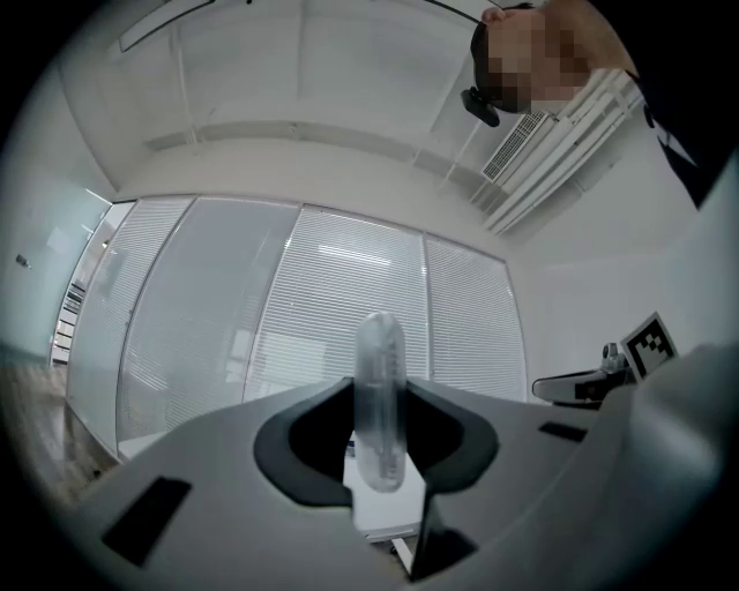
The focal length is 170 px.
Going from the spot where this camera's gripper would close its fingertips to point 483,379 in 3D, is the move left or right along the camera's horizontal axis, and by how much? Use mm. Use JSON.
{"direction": "right", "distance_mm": 819}

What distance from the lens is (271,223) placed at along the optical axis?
42.90 inches

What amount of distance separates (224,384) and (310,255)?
90.6 cm

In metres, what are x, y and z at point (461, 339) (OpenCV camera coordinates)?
(0.647, 0.316, 1.144)

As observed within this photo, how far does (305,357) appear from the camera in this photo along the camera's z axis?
0.871 metres

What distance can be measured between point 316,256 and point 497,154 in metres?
1.902

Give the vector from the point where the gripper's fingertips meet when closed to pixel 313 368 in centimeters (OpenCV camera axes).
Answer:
(-31.2, 33.5, 75.1)

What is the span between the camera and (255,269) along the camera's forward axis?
37.62 inches

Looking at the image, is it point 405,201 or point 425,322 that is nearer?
point 425,322

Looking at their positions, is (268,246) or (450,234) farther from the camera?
(450,234)

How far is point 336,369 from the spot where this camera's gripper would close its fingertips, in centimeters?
87.6

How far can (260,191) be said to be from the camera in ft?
3.768

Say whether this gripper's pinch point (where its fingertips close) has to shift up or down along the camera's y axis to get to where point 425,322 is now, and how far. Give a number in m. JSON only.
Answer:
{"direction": "down", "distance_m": 0.126}

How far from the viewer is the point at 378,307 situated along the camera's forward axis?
1.081 meters

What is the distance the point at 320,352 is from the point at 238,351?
0.451 metres

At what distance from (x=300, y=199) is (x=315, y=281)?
721mm

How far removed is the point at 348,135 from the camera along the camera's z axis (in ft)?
4.952

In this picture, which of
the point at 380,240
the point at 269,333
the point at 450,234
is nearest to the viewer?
the point at 269,333

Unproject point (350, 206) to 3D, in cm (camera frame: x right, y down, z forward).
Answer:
(-16.2, -72.1, 129.9)

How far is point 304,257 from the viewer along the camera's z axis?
3.497ft

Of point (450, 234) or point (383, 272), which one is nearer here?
point (383, 272)

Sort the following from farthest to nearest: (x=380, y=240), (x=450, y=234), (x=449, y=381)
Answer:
(x=450, y=234) > (x=380, y=240) > (x=449, y=381)

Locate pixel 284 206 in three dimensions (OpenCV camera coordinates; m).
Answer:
(-0.656, -0.688, 1.165)

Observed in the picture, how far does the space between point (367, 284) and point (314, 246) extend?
0.441m

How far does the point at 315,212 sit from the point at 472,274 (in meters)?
1.394

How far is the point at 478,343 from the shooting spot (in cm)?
117.1

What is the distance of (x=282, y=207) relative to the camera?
1158 millimetres
